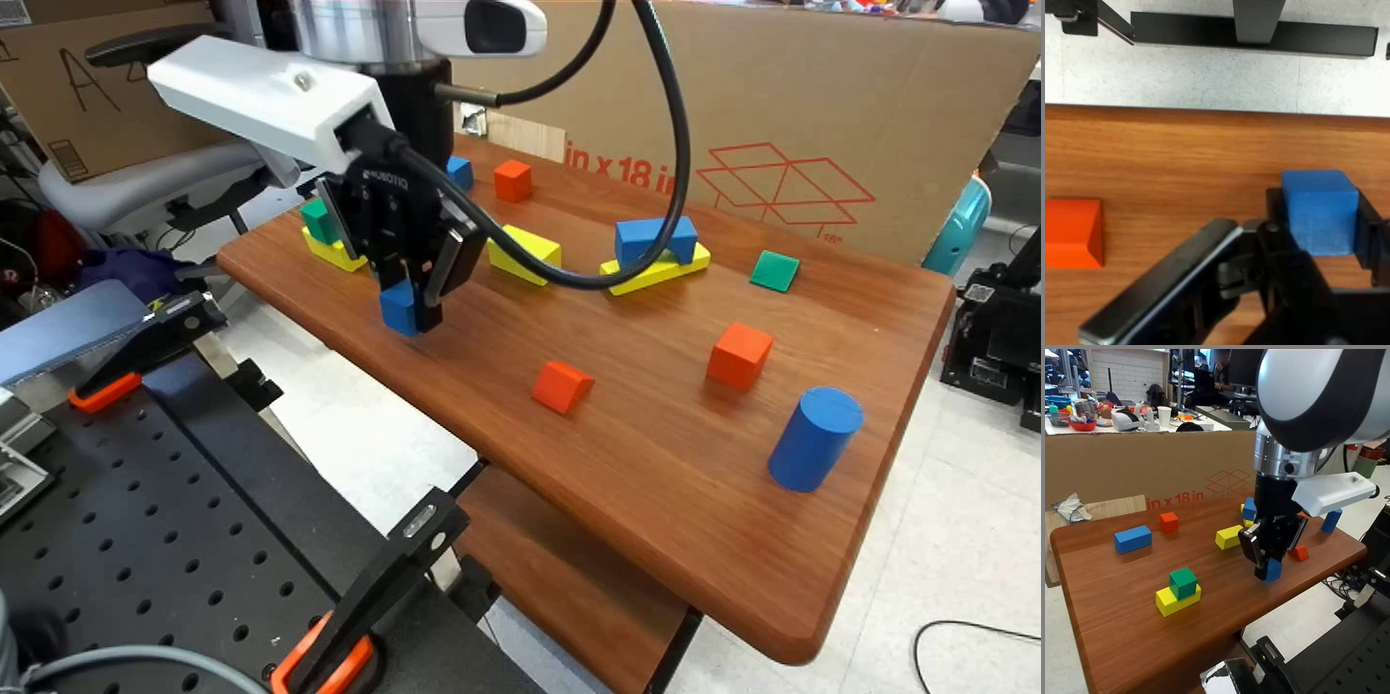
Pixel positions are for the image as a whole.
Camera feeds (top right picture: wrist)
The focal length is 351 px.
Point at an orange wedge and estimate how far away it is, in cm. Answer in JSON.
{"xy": [1066, 235], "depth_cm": 17.5}
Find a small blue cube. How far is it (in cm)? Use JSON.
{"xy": [1321, 217], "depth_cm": 14.5}
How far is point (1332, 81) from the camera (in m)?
0.847
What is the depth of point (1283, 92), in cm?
85.1
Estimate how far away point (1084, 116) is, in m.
0.184
